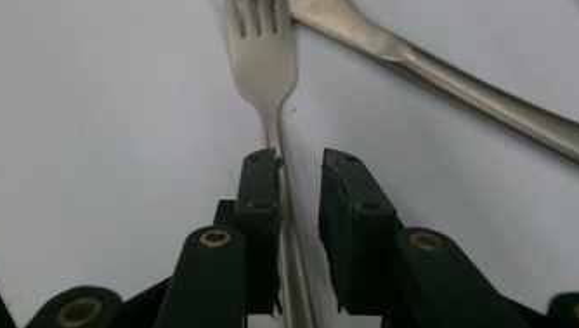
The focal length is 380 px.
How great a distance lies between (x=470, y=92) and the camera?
136mm

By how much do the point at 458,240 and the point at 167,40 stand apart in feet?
0.411

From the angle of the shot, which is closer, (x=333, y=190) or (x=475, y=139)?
(x=333, y=190)

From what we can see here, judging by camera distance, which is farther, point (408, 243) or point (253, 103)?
point (253, 103)

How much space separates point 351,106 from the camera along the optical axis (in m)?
0.136

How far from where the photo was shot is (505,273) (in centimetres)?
13.3

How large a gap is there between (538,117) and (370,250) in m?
0.100

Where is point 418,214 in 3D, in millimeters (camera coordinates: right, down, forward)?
(44, 17, 134)

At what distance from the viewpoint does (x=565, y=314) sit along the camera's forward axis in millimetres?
58

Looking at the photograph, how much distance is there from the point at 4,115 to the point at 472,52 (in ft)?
0.568

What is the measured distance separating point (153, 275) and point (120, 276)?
0.038 ft

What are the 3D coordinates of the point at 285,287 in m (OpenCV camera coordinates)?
(-0.002, 0.039, 0.121)

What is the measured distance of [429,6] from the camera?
141 mm

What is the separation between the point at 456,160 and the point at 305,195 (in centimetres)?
5.4

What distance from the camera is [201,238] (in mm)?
65

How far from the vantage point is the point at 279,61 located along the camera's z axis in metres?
0.135

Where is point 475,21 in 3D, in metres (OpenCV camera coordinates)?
(0.068, -0.052, 0.141)

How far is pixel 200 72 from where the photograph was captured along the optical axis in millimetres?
135

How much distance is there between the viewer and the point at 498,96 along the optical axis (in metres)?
0.137

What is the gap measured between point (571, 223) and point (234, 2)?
0.459 feet
